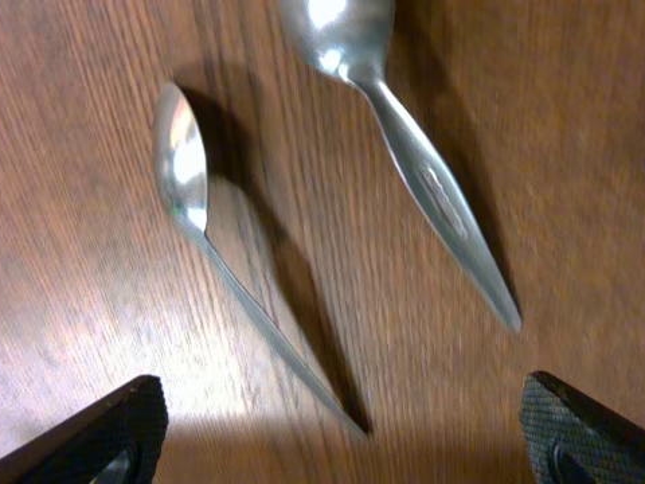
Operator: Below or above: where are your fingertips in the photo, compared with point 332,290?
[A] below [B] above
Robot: [A] below
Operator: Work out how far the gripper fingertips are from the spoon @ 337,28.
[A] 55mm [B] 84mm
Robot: [B] 84mm
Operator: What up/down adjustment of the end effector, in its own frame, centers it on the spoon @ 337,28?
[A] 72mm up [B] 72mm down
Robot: [A] 72mm up
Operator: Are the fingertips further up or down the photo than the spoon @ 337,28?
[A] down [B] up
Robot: [A] down
